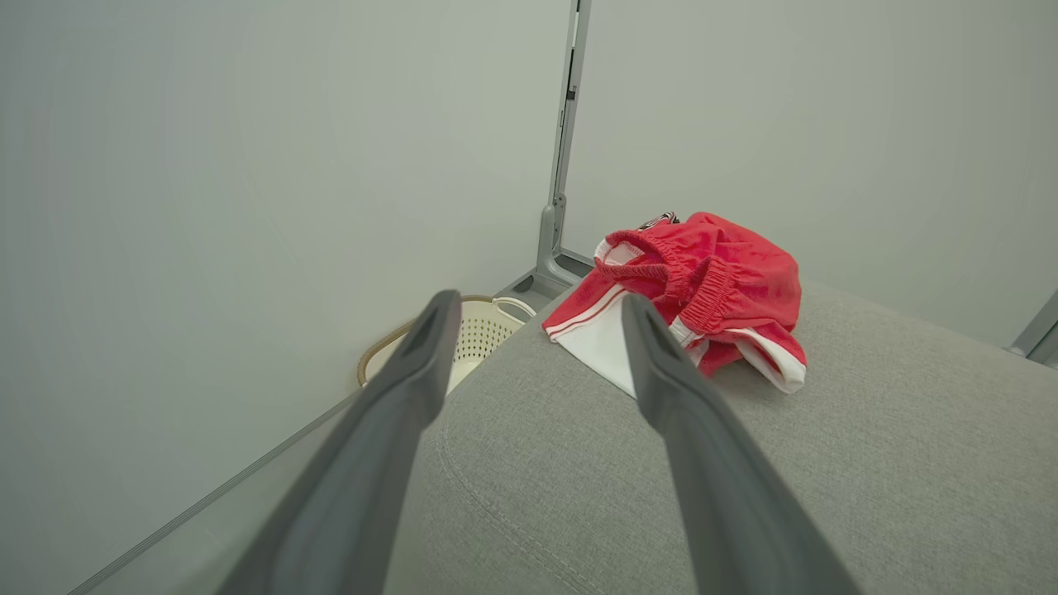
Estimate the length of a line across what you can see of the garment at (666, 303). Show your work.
Real span ≈ 21.8 cm
Endpoints: (558, 306), (800, 301)
Span in pixels = sqrt((800 - 558)^2 + (306 - 301)^2) = 242 px
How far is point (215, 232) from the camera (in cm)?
40.4
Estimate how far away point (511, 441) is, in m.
0.303
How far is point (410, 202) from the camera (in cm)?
61.0
